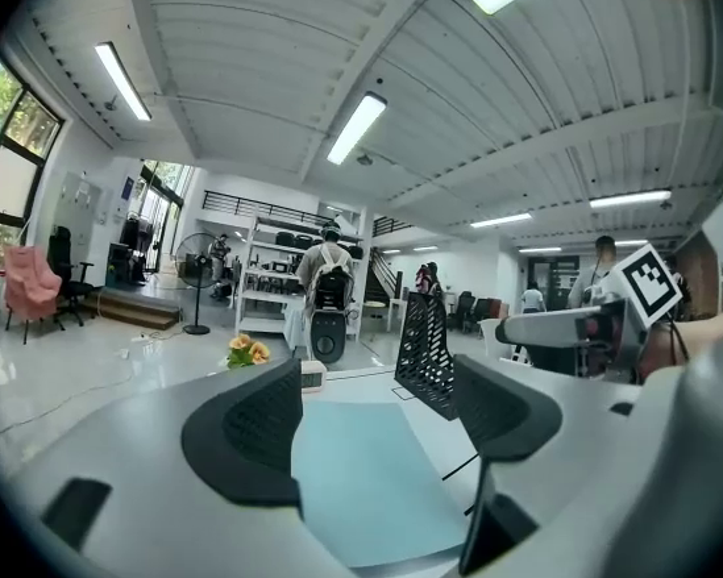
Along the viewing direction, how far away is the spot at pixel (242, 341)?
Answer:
Somewhere near 45.7 cm.
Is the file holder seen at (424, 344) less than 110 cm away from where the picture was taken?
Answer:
yes
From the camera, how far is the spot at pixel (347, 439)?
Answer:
Around 32.1 cm.
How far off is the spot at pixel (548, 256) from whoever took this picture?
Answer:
Roughly 436.1 cm.
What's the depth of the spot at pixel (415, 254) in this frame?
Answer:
Roughly 581.2 cm.
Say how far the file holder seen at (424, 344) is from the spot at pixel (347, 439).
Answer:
It's about 33.5 cm.
